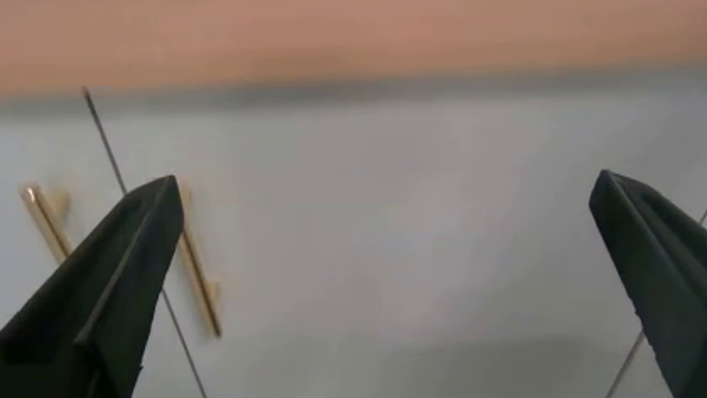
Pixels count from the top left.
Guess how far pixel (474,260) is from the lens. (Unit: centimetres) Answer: Depth: 40.8 centimetres.
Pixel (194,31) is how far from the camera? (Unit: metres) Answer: It's 0.275 metres away.
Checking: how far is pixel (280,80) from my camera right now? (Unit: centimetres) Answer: Its depth is about 28.6 centimetres.
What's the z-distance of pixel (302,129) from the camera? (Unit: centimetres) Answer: 31.6 centimetres, roughly.
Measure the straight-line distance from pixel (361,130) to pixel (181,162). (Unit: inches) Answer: It comes to 4.3 inches.
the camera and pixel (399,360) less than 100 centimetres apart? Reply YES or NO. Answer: YES
